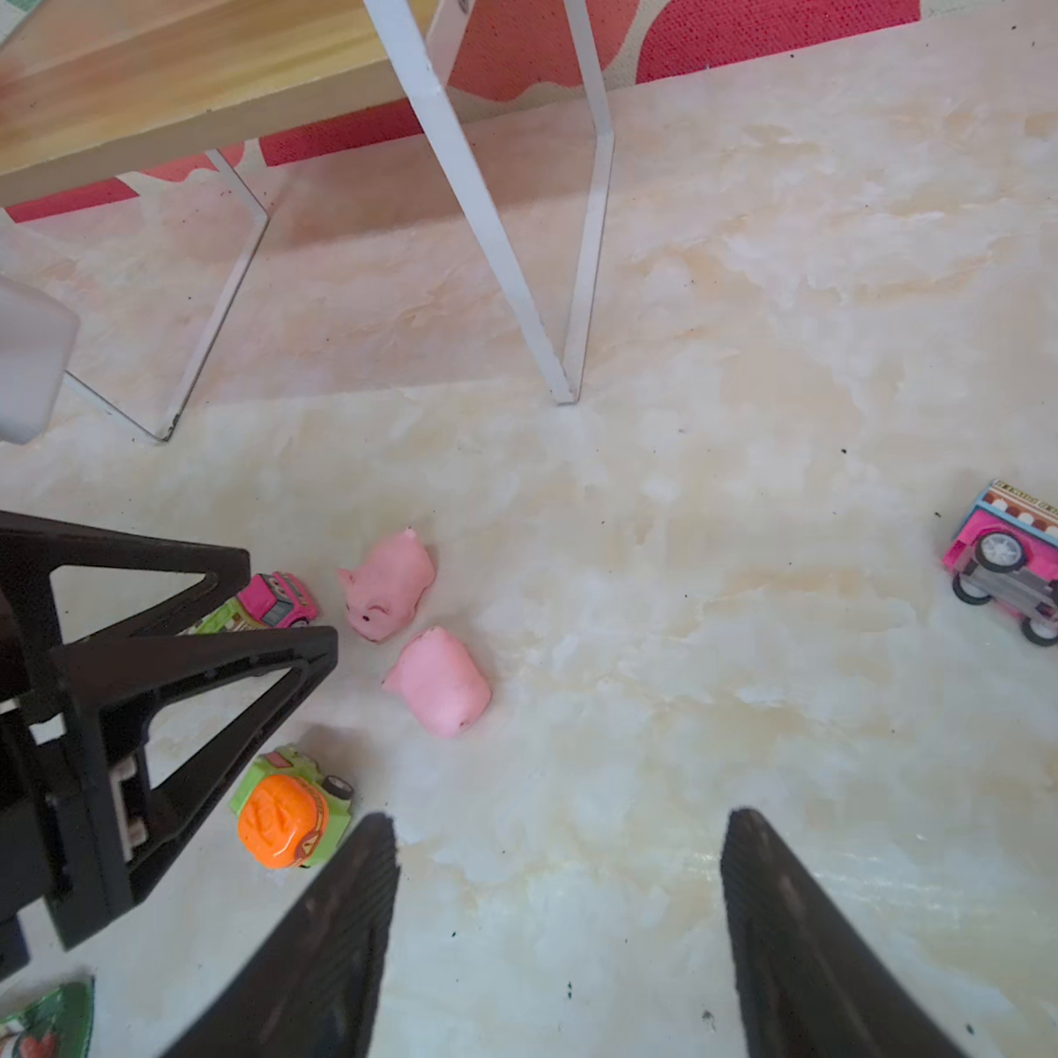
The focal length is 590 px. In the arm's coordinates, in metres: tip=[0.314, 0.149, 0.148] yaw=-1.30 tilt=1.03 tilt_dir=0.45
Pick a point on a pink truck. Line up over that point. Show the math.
Pink truck: at (1036, 569)
Spot straight below the gripper: (666, 857)
Offset right in the picture ≈ 0.129 m
Offset up in the picture ≈ 0.072 m
Picture right, in the arm's axes = (cos(yaw), sin(yaw)) = (cos(-1.30), sin(-1.30)) = (0.267, -0.964)
Picture up, in the arm's axes = (-sin(yaw), cos(yaw)) = (0.964, 0.267)
Move = offset right × picture right + offset up × picture up = 0.129 × (0.267, -0.964) + 0.072 × (0.964, 0.267) = (0.104, -0.105) m
Goal = tip + move = (0.314, 0.149) + (0.104, -0.105) = (0.418, 0.044) m
Length of the move = √(0.104² + (-0.105)²) = 0.148 m
Already lined up (within 0.02 m)? 0.148 ≥ 0.02, so no
